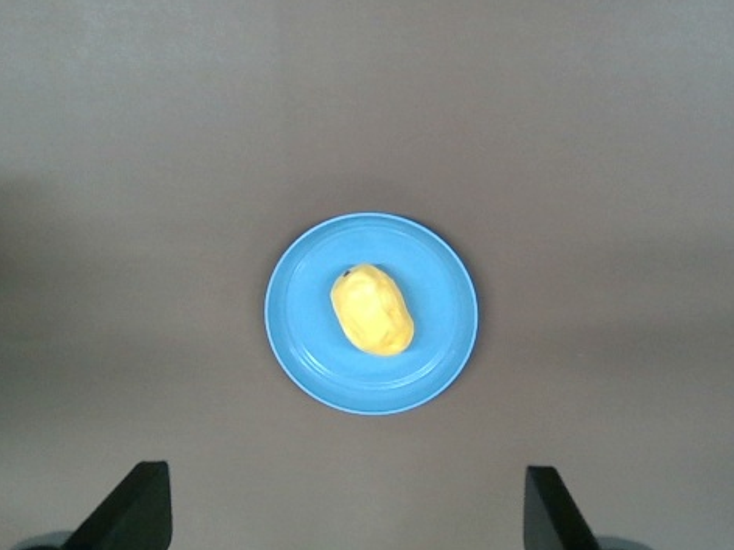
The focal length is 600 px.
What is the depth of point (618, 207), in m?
0.54
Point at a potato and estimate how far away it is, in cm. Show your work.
Pixel: (370, 309)
Opposite edges: (352, 267), (390, 355)
Size in the image = √((390 - 352)² + (355 - 267)²) = 96 px
True size ≈ 8.7 cm
Depth = focal length × true size / size in the image = 600 × 8.7 / 96 = 54.4 cm
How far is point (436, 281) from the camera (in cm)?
55.7
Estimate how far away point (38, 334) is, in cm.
60.3
